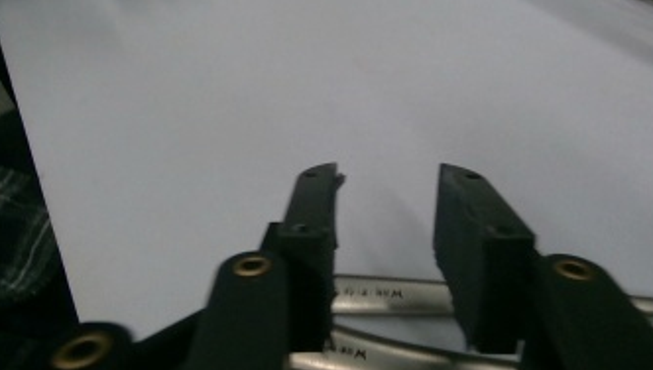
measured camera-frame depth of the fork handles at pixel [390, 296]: 5.3 in.
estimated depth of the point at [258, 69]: 8.1 in.
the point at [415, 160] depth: 6.3 in.
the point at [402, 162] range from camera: 6.3 in.
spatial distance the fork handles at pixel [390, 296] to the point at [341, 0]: 6.2 in.
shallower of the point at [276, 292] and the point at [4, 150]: The point at [276, 292].
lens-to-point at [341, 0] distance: 8.7 in.
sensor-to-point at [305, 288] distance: 2.9 in.
